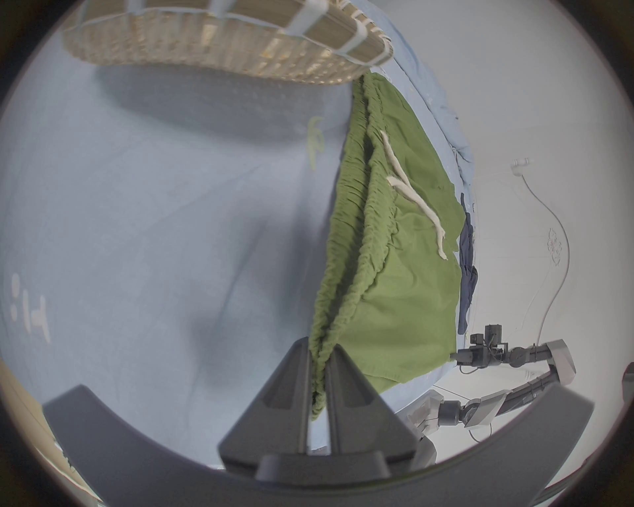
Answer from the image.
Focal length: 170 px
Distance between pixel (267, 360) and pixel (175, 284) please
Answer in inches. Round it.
3 inches.
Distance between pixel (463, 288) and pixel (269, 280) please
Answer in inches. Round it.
28 inches.
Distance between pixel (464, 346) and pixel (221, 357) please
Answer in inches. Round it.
45 inches.
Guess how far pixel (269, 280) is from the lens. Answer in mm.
106 millimetres.
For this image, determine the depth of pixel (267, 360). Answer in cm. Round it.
10 centimetres.
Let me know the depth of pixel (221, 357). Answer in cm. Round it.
8 centimetres.
